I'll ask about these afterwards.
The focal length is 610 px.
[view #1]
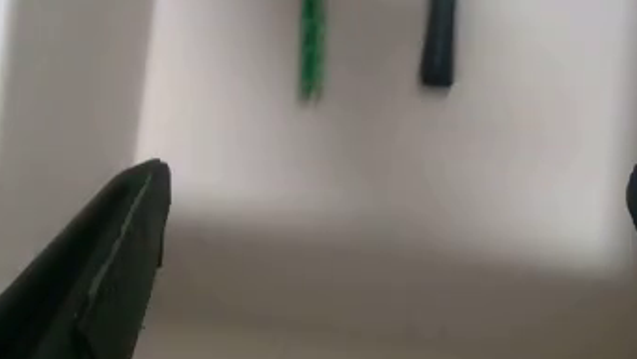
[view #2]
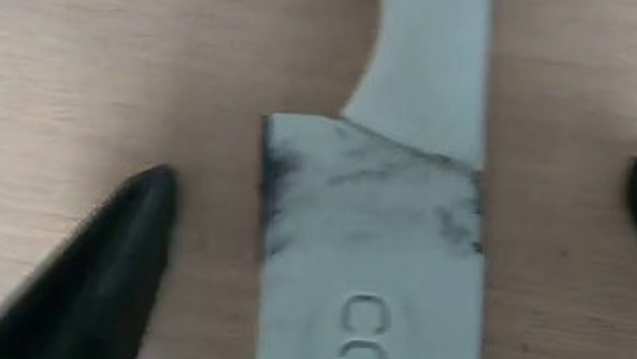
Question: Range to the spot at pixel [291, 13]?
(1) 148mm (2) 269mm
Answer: (1)

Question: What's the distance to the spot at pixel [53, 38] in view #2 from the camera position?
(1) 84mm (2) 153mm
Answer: (2)

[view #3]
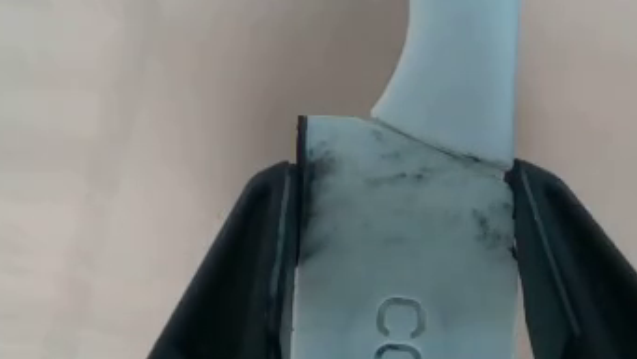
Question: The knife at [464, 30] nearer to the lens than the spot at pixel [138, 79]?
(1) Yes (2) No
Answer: (1)

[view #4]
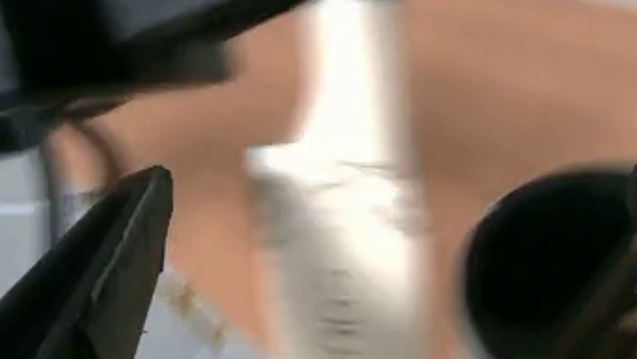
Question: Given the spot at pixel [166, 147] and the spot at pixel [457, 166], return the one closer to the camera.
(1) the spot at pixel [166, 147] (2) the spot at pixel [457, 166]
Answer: (2)

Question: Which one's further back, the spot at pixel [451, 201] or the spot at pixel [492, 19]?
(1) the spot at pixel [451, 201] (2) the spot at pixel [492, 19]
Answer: (2)

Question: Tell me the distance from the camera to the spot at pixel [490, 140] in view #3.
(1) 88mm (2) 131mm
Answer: (2)

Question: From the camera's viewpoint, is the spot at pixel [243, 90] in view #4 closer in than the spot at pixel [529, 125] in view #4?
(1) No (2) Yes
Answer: (1)

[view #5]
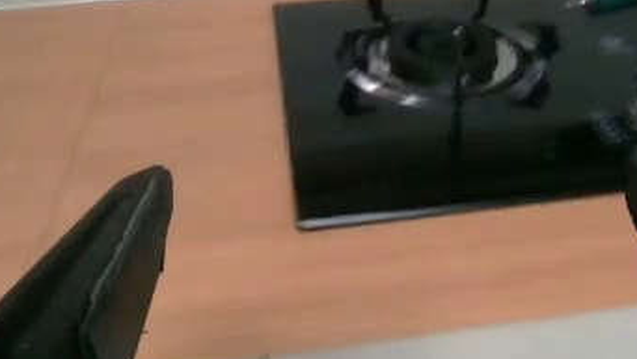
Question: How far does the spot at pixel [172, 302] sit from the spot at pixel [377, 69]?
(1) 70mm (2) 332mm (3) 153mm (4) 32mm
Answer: (2)

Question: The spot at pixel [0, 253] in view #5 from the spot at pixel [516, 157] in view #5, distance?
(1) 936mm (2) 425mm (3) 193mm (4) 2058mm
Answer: (2)

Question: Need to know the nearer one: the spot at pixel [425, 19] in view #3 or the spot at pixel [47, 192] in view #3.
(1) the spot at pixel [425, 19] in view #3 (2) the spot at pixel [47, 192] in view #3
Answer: (1)

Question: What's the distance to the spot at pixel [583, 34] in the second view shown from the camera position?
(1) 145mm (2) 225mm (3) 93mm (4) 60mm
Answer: (1)

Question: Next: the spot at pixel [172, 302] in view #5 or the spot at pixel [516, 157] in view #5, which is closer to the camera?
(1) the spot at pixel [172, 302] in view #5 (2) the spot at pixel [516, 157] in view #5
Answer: (1)

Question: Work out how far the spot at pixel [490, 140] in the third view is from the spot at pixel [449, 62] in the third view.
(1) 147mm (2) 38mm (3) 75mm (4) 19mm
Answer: (4)

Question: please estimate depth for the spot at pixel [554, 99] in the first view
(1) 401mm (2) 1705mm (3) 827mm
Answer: (1)

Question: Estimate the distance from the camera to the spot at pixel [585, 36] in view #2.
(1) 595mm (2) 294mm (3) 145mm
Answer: (3)

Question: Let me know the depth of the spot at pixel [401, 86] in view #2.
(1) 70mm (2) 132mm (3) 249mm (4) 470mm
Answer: (2)

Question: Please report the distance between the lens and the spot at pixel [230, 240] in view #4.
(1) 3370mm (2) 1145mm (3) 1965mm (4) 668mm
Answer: (4)

